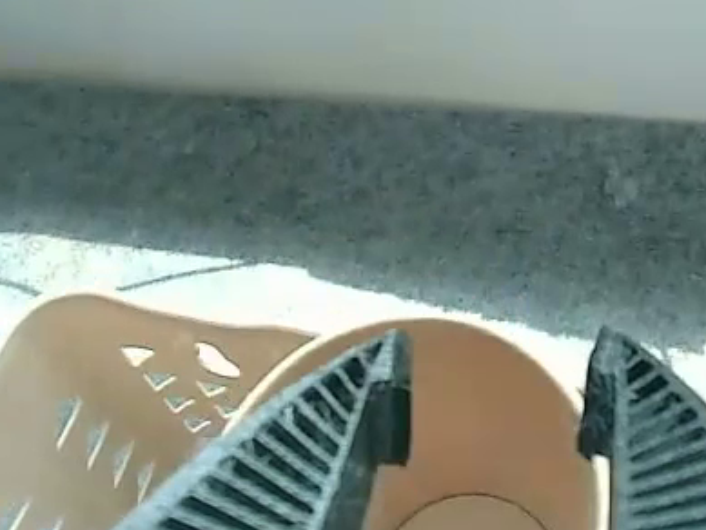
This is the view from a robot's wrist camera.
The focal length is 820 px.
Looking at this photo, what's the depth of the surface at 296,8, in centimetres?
Around 39.0 centimetres.

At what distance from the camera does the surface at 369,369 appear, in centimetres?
Roughly 12.4 centimetres from the viewpoint.

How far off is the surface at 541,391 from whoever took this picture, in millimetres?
Depth: 169 millimetres.

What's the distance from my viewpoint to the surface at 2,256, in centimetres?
Estimated at 43.2 centimetres.

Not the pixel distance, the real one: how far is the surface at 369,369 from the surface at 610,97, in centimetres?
Straight line: 30.4 centimetres.

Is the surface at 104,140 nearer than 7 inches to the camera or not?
no

